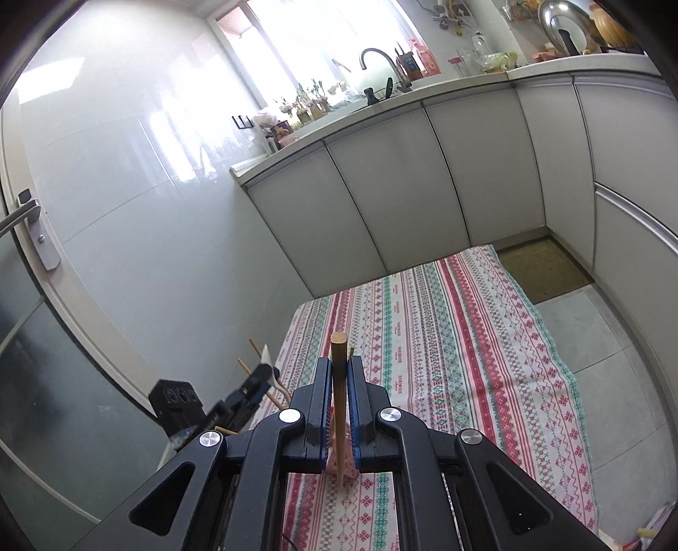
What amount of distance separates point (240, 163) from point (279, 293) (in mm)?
622

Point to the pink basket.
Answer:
(348,462)

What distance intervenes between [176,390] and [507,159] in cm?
120.2

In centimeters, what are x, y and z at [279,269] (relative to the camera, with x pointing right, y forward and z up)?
(-26.9, 112.5, 12.6)

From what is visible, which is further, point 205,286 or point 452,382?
point 205,286

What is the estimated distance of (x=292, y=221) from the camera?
109.6 cm

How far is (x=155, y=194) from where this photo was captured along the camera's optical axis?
23.22 inches

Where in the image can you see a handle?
(30, 212)

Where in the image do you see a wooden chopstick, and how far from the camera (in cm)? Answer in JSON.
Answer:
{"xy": [339, 390], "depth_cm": 11.9}

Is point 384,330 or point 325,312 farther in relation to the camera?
point 325,312

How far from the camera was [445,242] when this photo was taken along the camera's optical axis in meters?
1.048

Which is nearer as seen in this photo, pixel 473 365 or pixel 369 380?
pixel 473 365

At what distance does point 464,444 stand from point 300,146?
1.040 metres

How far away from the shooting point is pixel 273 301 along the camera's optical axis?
1.021 meters

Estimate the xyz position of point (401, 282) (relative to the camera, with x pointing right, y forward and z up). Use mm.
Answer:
(161, 674, 41)

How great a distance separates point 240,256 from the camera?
90.4cm

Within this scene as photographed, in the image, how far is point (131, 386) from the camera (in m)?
0.337

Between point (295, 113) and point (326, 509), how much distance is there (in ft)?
5.697

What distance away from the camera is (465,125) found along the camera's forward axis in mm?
735

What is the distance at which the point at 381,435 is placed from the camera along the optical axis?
7.5 centimetres
